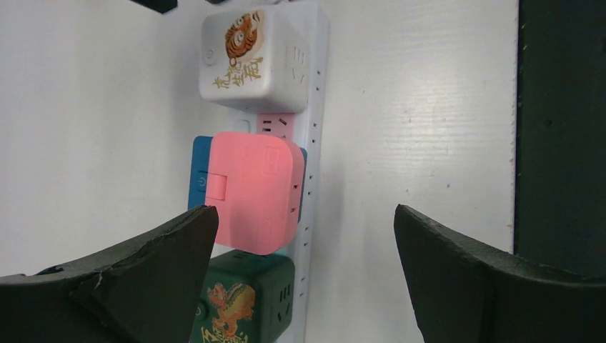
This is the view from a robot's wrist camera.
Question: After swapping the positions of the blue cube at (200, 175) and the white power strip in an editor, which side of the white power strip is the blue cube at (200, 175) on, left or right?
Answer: right

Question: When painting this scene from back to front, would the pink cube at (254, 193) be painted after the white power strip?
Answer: yes

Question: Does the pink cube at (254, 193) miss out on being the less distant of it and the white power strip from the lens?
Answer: no

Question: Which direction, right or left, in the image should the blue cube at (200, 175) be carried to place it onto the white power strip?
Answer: right

